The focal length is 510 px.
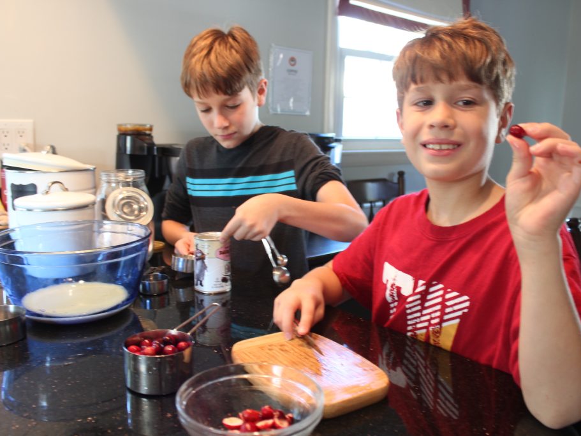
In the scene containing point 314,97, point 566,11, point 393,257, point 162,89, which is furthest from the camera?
point 566,11

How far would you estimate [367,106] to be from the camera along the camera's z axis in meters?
2.79

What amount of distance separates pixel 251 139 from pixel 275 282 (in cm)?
48

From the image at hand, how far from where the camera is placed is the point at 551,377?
0.58 m

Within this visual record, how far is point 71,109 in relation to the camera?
71.1 inches

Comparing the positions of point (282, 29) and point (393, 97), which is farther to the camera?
point (393, 97)

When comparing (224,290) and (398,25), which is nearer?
(224,290)

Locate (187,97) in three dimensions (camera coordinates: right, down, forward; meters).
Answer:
(-0.42, -0.48, 2.08)

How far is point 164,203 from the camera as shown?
185 centimetres

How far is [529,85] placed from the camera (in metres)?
3.44

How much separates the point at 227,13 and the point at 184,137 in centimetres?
54

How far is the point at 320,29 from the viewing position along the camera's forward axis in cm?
244

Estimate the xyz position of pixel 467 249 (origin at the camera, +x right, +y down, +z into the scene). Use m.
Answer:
(0.29, 0.05, 0.83)

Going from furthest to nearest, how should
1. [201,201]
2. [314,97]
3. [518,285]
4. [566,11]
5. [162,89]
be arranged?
[566,11] → [314,97] → [162,89] → [201,201] → [518,285]

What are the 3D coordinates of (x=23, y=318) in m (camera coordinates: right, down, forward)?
(-0.40, 0.15, 0.77)

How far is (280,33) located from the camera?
2292mm

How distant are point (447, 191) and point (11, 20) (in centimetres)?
151

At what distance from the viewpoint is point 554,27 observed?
3475 millimetres

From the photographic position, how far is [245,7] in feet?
7.08

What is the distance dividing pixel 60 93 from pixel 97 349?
4.27 ft

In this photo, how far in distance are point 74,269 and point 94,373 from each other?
0.24 metres

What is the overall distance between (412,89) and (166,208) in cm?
92
